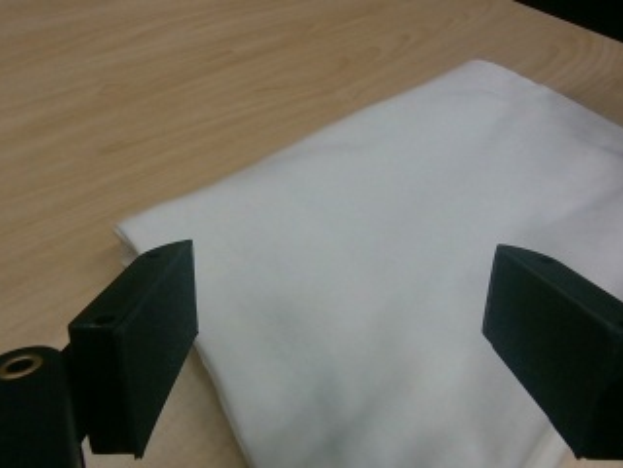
Between the cloth @ 433,264 and the point at 306,410, the more distant from the lens is the cloth @ 433,264.
The camera depth at the point at 411,301 is 18.8 centimeters.
distance from the cloth @ 433,264 to the point at 452,164 is roughly 7.7 centimeters
The photo places the point at 306,398 at a depth of 15.5 centimeters.
Seen from the camera, the point at 378,291 lies at a depth of 18.9 centimeters.
The point at 421,182 lies at roughly 23.2 centimeters from the camera.
As the crow flies, the point at 396,141 to the point at 421,182 is 3.1 centimeters.
The camera depth at the point at 396,141 is 24.6 centimeters.
